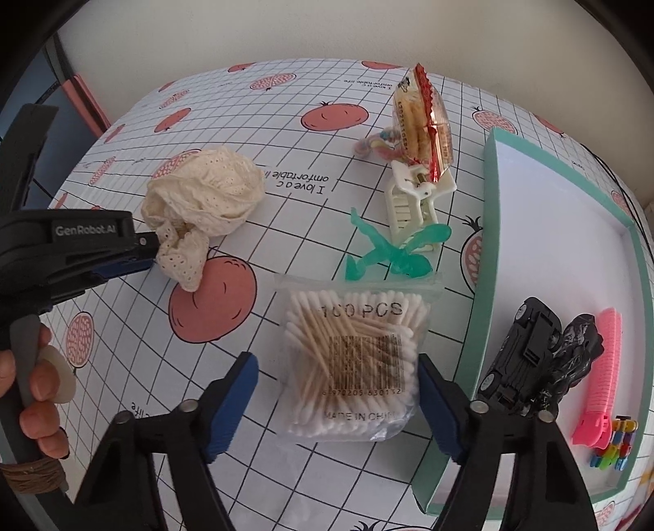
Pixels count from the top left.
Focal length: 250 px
measured depth of the cotton swab bag @ (356, 355): 4.1 inches
estimated depth of the teal-rimmed tray @ (487, 253): 5.2 inches
point (321, 406) vs point (267, 168) closest: point (321, 406)
the black toy car @ (521, 355) depth value: 3.8 inches
further back: point (399, 343) or point (527, 244): point (527, 244)
depth reading for point (164, 221): 5.3 inches
point (514, 331) vs point (482, 236) closest: point (514, 331)
